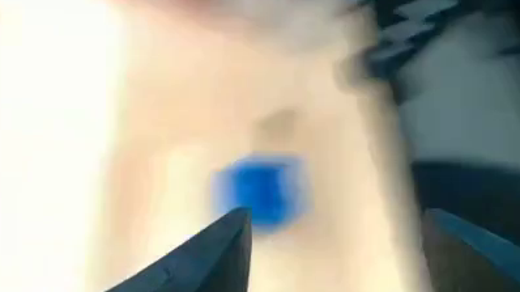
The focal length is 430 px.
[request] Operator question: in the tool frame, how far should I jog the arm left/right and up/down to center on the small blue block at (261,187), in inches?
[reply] left: 1.2 inches and down: 1.4 inches
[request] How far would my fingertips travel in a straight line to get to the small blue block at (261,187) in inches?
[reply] 4.7 inches
